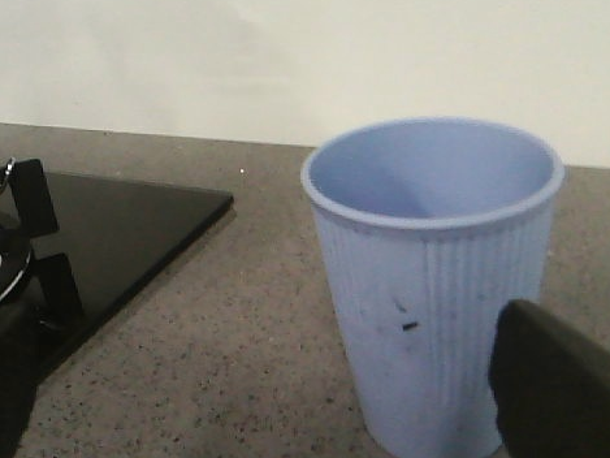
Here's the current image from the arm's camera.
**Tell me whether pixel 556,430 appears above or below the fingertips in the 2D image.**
Below.

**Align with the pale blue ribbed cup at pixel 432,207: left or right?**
Right.

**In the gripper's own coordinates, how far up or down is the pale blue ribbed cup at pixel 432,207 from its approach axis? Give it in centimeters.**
2.9 cm down.

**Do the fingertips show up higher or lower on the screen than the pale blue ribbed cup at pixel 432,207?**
Lower.

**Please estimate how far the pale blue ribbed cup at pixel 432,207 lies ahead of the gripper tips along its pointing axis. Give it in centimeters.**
13.1 cm.

